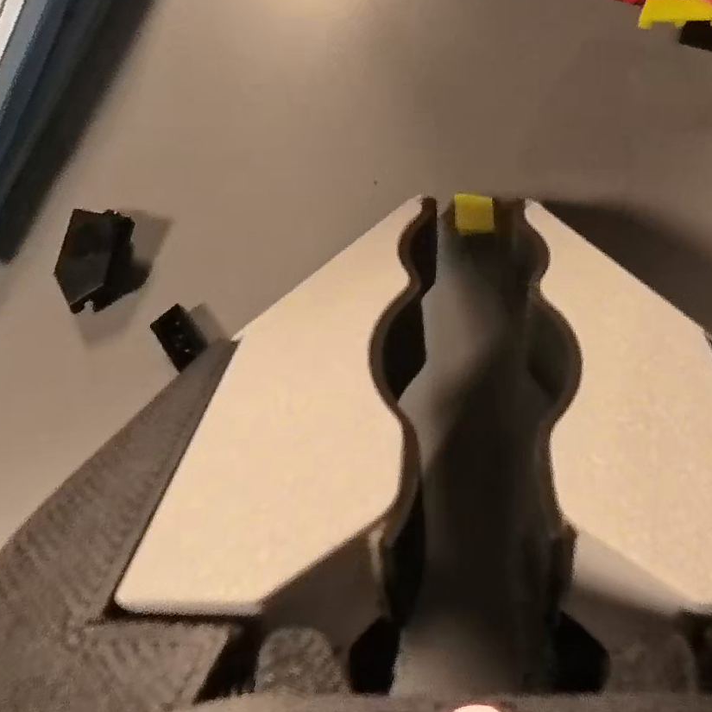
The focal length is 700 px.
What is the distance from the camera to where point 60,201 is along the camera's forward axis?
18.7 cm

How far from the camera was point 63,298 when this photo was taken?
0.181m

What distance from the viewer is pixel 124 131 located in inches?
7.32

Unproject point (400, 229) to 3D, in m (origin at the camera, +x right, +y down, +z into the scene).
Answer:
(0.009, -0.023, 0.119)

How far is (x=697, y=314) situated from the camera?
0.133 metres

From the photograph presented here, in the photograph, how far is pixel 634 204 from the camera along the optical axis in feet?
0.465

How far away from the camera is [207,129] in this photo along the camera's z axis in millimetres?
179

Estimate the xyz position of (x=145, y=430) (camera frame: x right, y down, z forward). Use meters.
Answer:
(-0.023, 0.007, 0.089)

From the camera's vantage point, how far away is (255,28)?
18.0cm

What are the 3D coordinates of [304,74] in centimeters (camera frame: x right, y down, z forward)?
(-1.2, -7.3, 17.3)

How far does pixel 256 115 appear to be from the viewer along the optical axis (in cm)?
17.5

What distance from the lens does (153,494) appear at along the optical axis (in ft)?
0.265
